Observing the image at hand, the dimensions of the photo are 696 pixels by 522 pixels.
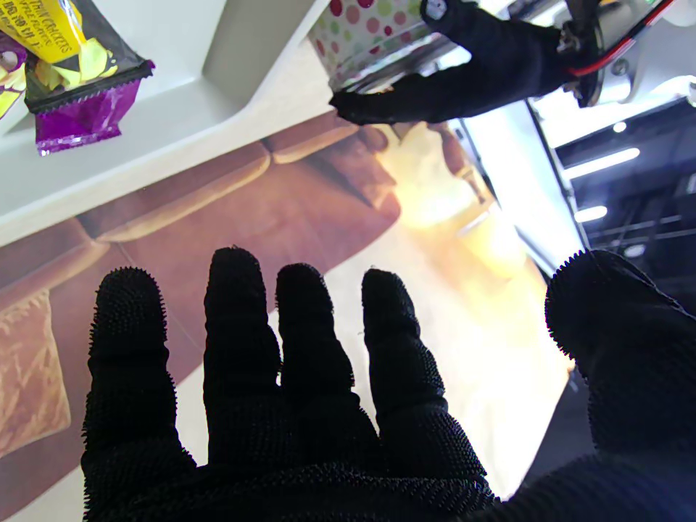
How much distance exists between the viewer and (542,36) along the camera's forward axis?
304 mm

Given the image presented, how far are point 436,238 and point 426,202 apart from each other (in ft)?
0.344

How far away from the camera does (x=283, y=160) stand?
2.998ft

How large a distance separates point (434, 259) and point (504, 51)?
2.759ft

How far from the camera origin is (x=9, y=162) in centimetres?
27.0

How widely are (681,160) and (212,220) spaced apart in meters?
3.734

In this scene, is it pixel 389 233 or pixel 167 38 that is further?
pixel 389 233

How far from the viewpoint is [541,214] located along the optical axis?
4.223ft

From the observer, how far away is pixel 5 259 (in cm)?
63.0

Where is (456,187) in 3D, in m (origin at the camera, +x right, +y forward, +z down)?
(0.332, 1.211, -0.225)

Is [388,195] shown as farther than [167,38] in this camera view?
Yes

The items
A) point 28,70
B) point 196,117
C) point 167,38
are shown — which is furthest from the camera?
point 196,117

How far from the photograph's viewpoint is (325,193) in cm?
96.2

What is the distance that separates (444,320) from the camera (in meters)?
1.084

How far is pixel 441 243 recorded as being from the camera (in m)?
1.131

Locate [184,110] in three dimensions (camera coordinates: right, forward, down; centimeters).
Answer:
(-13.5, 32.9, -12.4)

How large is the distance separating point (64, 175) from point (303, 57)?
0.265 metres

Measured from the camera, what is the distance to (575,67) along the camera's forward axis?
0.308 meters

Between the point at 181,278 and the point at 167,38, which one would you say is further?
the point at 181,278

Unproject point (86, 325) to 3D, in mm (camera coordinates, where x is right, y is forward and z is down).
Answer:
(-451, 687, 112)

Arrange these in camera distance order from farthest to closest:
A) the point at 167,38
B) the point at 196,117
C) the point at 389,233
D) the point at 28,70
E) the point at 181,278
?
the point at 389,233, the point at 181,278, the point at 196,117, the point at 167,38, the point at 28,70

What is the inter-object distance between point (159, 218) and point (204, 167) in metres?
0.138

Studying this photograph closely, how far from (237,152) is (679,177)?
3599 millimetres
